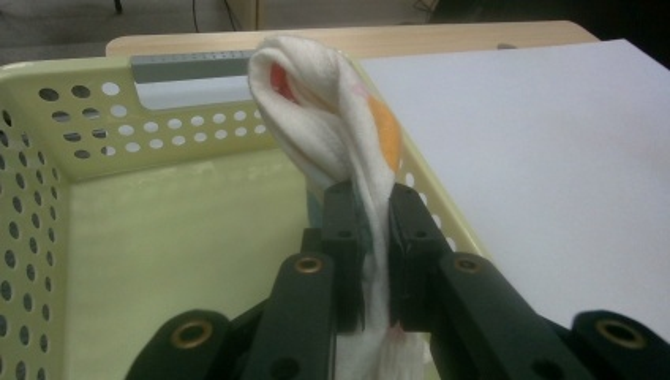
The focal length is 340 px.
nearest pick (the spot at [381, 355], the pale yellow perforated basket @ [79, 143])	the spot at [381, 355]
the grey label strip @ [193, 67] range from camera	0.211 m
viewer distance to the spot at [198, 160]	0.264 m
the pale yellow perforated basket @ [79, 143] distance from the grey label strip @ [193, 67]	0.088 m
